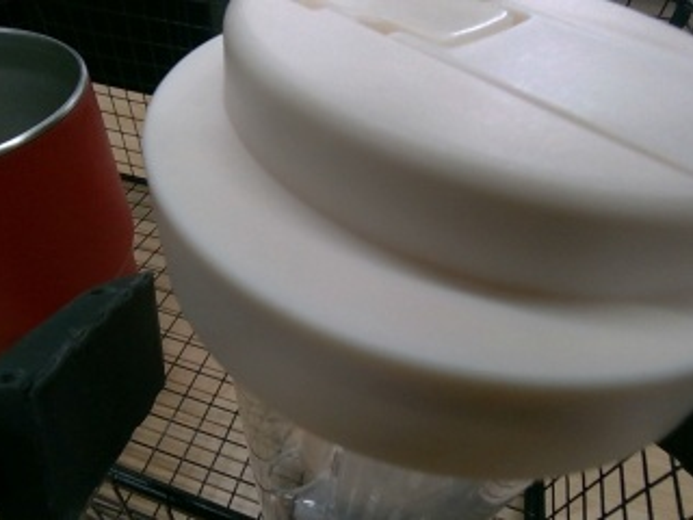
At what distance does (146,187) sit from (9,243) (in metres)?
0.226

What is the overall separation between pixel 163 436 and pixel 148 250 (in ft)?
0.424

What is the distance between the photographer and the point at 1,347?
0.147 meters

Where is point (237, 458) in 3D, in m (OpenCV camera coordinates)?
(-0.047, 0.086, 0.203)

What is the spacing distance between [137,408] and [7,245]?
0.254ft

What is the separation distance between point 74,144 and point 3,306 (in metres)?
0.052

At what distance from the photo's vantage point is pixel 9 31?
0.151 m

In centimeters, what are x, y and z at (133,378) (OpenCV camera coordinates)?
(-3.5, 1.9, 7.6)

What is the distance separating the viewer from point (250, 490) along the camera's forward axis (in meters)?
0.194

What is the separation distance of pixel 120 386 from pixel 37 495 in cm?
1.8

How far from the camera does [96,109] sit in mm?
142

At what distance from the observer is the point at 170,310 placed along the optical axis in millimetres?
257

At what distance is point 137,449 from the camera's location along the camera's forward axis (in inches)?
7.96

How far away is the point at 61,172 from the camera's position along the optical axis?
12.7cm

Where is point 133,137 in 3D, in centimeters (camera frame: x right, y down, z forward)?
(-17.7, -10.1, 38.7)

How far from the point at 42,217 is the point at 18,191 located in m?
0.011

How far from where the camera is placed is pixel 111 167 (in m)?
0.157

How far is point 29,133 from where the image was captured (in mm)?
114
